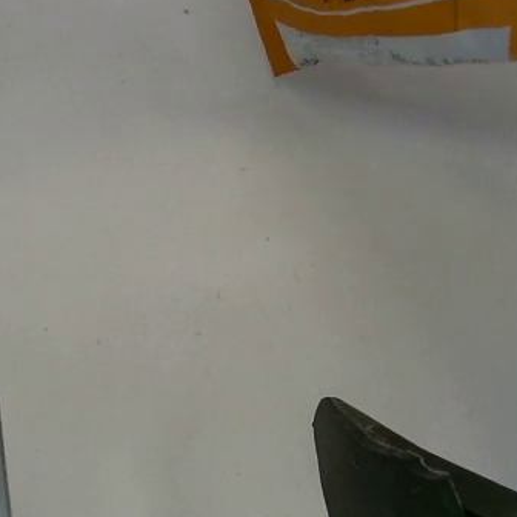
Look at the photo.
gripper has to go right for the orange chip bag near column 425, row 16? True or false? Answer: true
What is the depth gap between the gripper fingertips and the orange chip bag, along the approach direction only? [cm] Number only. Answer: 33.0
